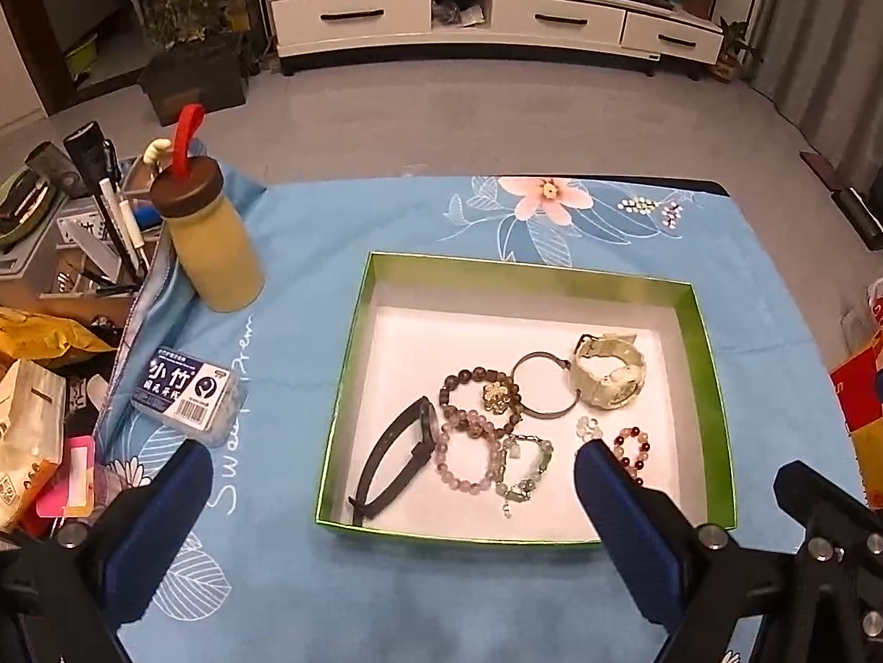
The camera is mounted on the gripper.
How far is the yellow bottle at (208, 233) located from the black watch strap at (417, 413)?
Answer: 219 mm or so.
What's the depth of the gold charm at (493, 393) in this frame?
Answer: About 334 mm from the camera.
Edge to edge, how wide is the black watch strap at (417, 413)?
Answer: Probably around 36 mm.
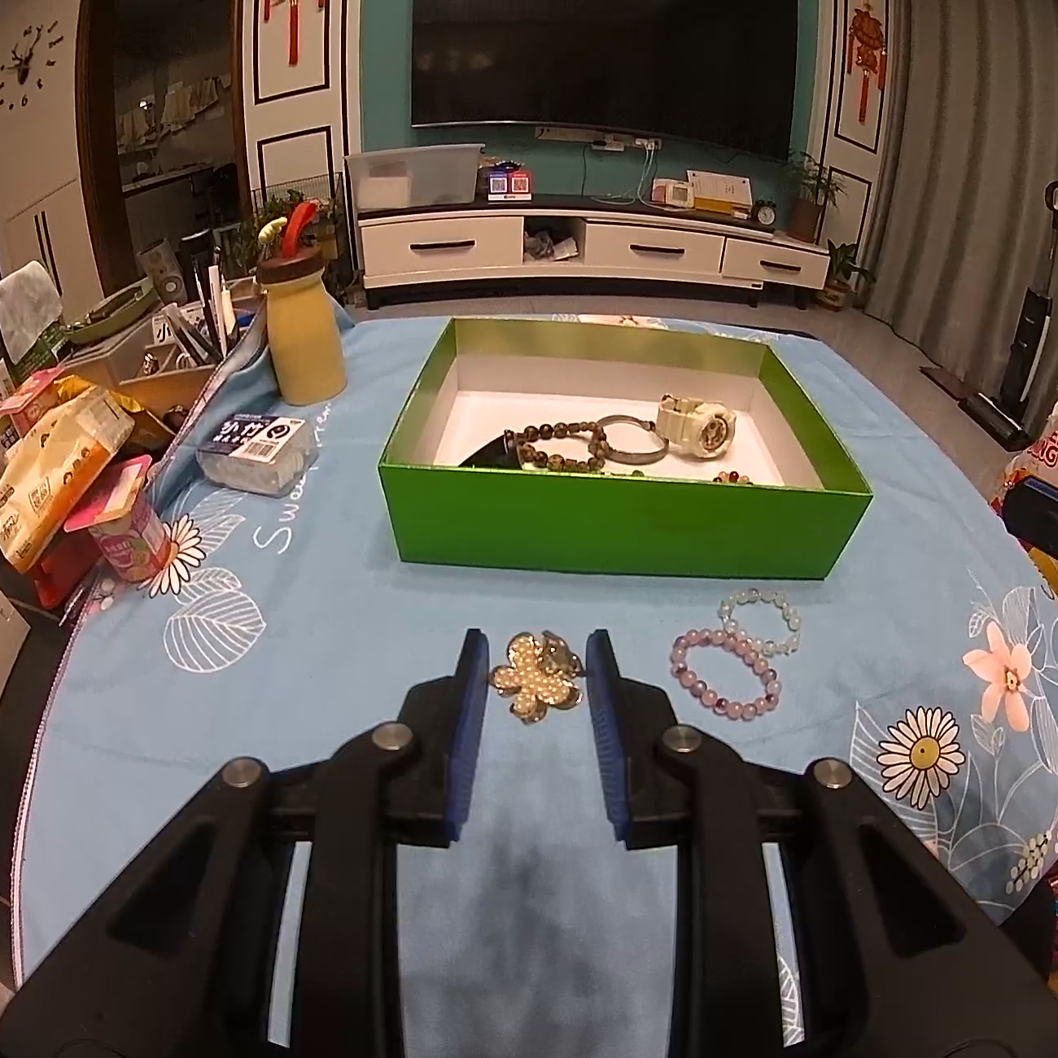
How far is the gold pearl flower brooch at (541, 670) located from the green box at (455, 516)?
Answer: 158 mm or so.
What's the depth of the green box at (455, 516) in this frame?
Answer: About 264 mm from the camera.
Edge to edge, how wide is the gold pearl flower brooch at (541, 670)?
Answer: Probably around 19 mm.
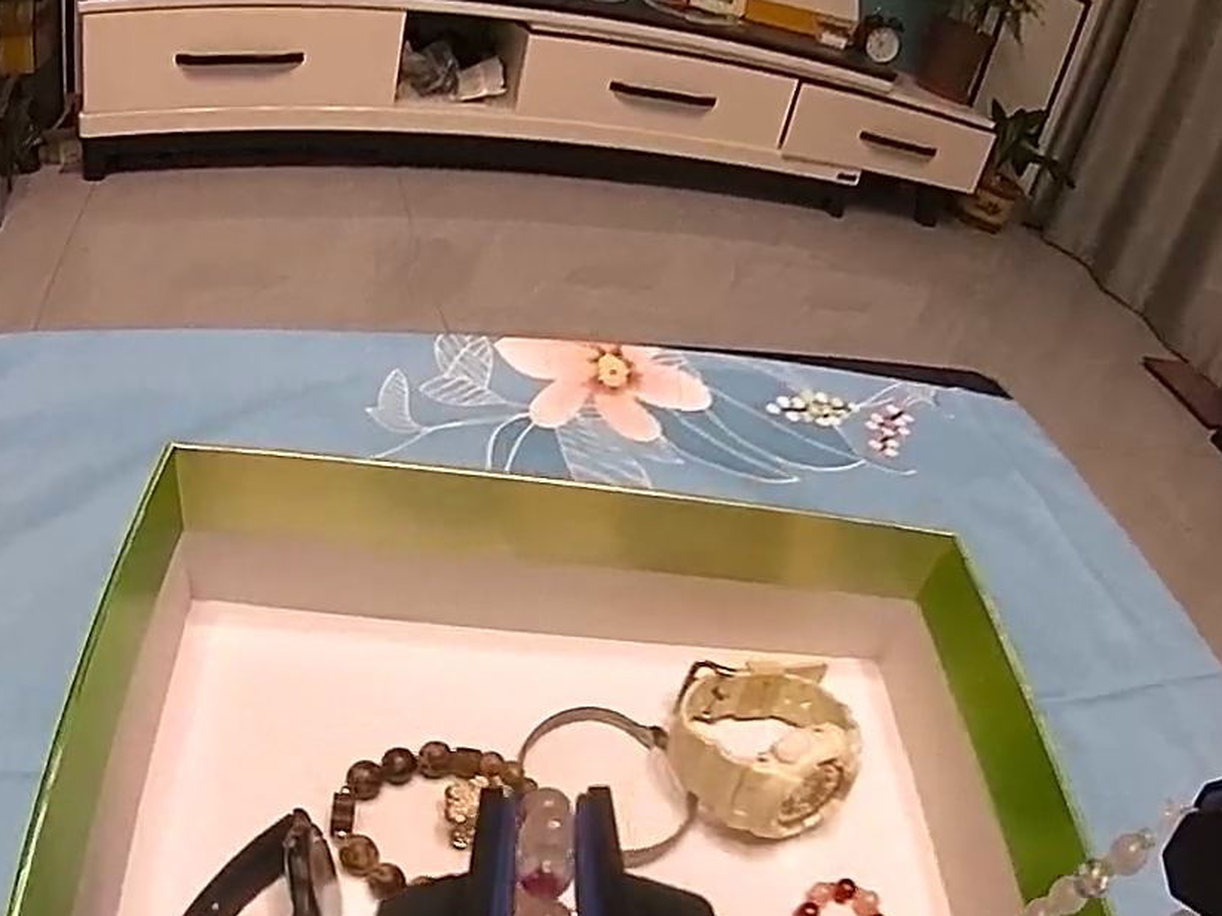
What's the depth of the cream watch at (774, 795) in this frame?
Answer: About 267 mm from the camera.
Edge to edge, how wide is the cream watch at (774, 795)?
Answer: Probably around 63 mm.
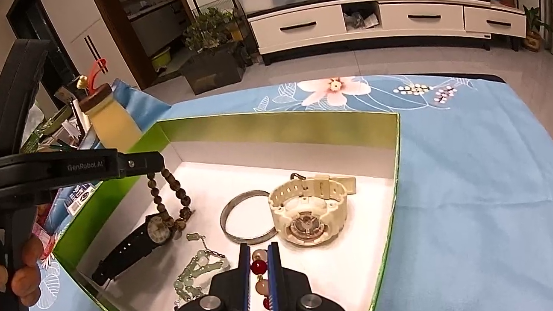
What's the depth of the cream watch at (308, 207) in this frame?
Answer: About 183 mm from the camera.
